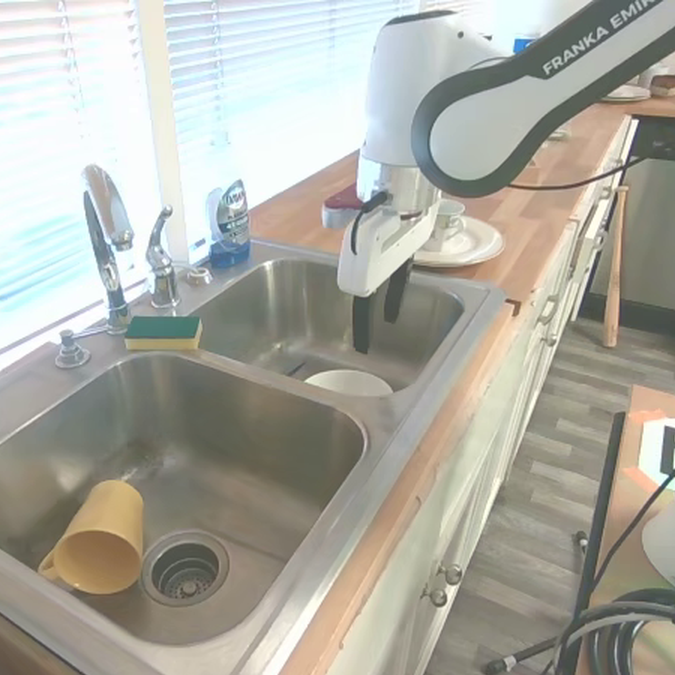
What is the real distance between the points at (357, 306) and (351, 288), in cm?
6.1
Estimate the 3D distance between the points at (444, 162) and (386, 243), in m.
0.150
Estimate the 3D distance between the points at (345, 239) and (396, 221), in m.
0.068
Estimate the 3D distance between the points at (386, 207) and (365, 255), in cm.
6.3
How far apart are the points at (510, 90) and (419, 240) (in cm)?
27.4
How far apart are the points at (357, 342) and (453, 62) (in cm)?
31.3
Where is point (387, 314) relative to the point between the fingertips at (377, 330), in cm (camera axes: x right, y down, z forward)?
1.9, -2.3, 2.7
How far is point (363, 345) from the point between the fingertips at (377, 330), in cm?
4.8
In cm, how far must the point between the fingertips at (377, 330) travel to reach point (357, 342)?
4.9
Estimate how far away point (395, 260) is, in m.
0.670
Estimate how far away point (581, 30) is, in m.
0.426
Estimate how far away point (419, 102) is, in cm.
56.4
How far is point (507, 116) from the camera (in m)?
0.461
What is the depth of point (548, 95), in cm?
44.9
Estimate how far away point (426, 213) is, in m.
0.722
